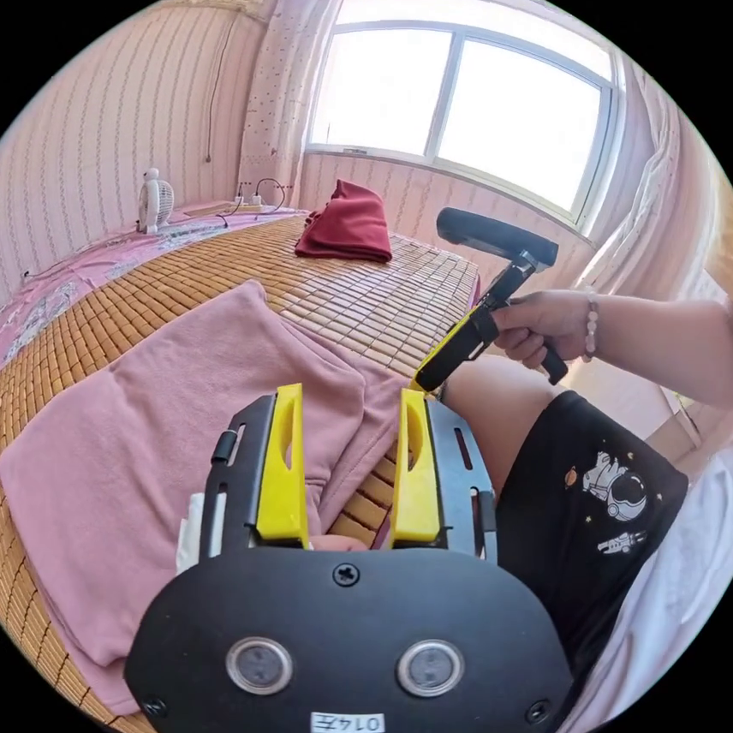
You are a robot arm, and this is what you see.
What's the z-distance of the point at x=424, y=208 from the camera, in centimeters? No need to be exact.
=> Approximately 127cm.
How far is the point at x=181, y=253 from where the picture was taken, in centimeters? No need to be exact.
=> It's roughly 55cm from the lens.
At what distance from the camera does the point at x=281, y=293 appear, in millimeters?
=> That's 434mm.
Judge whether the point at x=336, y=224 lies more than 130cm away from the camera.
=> no
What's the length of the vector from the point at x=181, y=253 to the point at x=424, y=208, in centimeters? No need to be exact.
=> My estimate is 131cm.
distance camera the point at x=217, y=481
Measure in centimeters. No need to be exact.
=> 7cm.
